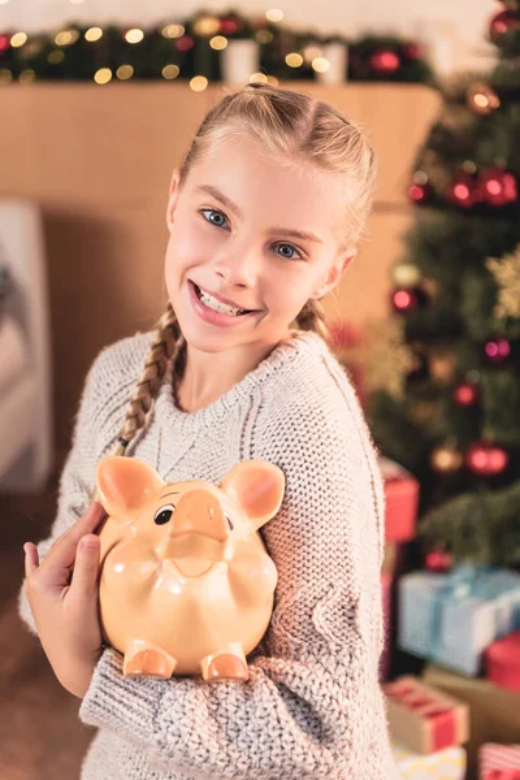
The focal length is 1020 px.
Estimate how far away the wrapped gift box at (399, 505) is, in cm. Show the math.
Opposite edges: (391, 460), (398, 543)
Actual size ≈ 17.6 cm
Size in pixels = √((398 - 391)² + (543 - 460)²) = 83 px
Distance = focal length × actual size / size in pixels = 1020 × 17.6 / 83 = 216.3 cm
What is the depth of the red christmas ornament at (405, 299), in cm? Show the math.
Opposite edges: (391, 298), (420, 298)
Actual size ≈ 6.5 cm
Size in pixels = 420 - 391 = 29 px
Distance = focal length × actual size / size in pixels = 1020 × 6.5 / 29 = 228.6 cm
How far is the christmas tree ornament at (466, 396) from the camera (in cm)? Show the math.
Opposite edges: (453, 394), (477, 394)
Actual size ≈ 5.2 cm
Size in pixels = 477 - 453 = 24 px
Distance = focal length × actual size / size in pixels = 1020 × 5.2 / 24 = 221.0 cm
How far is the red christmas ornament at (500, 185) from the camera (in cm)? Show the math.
Opposite edges: (478, 187), (517, 187)
Actual size ≈ 7.9 cm
Size in pixels = 517 - 478 = 39 px
Distance = focal length × actual size / size in pixels = 1020 × 7.9 / 39 = 206.6 cm
